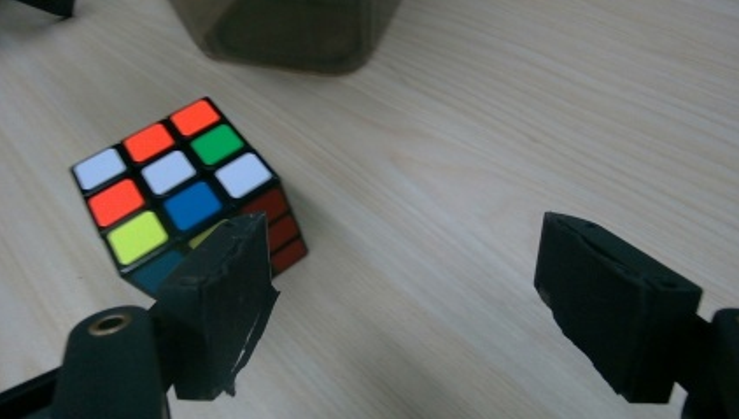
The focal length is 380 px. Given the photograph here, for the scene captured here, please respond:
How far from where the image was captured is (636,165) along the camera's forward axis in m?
0.190

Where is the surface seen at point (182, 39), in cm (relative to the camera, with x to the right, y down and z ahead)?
(-13.4, -12.2, 27.1)

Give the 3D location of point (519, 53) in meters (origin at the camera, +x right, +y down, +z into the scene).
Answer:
(0.096, -0.099, 0.241)

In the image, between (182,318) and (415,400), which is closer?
(182,318)

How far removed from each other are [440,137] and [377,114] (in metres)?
0.039

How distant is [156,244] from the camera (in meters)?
0.114

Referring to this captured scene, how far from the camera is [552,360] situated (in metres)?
0.143

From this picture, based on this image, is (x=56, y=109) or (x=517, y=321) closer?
(x=517, y=321)

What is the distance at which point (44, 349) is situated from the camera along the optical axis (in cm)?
15.7

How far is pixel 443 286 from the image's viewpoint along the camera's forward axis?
161 mm

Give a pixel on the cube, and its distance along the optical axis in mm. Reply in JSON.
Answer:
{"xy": [181, 184], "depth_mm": 126}

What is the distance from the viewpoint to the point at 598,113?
0.210m

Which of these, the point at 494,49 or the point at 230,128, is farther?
the point at 494,49

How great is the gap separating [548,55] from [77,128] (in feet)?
0.964

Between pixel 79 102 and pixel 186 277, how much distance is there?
0.806 feet

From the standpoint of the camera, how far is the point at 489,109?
21.6 cm

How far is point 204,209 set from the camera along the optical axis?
0.393 ft

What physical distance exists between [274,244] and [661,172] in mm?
187
